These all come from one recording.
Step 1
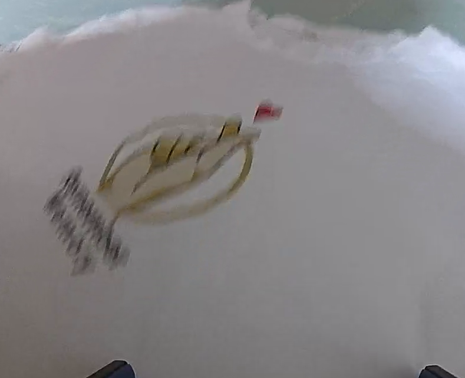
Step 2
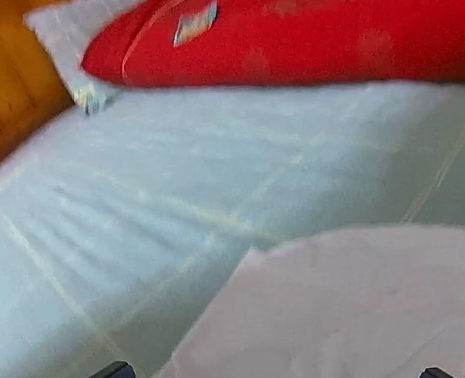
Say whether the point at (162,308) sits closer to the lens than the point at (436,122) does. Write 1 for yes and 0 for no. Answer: 1
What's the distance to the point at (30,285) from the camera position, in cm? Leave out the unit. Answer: 47.2
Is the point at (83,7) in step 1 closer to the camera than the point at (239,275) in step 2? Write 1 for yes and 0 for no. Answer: 0
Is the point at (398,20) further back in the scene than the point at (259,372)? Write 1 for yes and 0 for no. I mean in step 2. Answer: 1
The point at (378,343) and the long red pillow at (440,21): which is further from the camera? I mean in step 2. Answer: long red pillow at (440,21)
